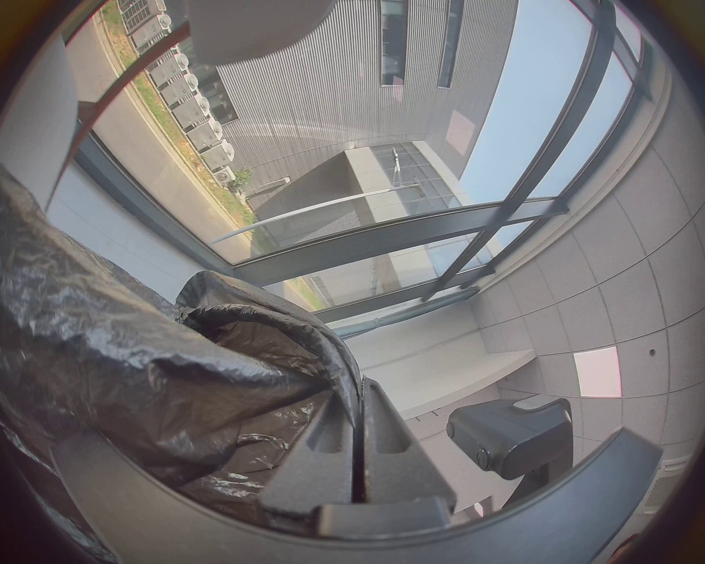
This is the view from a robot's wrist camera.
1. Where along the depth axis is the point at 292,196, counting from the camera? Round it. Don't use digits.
Eighty-three centimetres
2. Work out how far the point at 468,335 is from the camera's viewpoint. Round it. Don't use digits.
Two hundred thirty-six centimetres
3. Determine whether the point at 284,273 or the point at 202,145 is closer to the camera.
The point at 202,145
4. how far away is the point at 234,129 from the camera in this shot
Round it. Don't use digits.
Forty-six centimetres
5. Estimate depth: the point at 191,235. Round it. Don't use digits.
Seventy-two centimetres
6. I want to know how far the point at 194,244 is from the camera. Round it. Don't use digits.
Seventy-four centimetres
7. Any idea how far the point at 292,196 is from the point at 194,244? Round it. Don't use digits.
Fifty-three centimetres
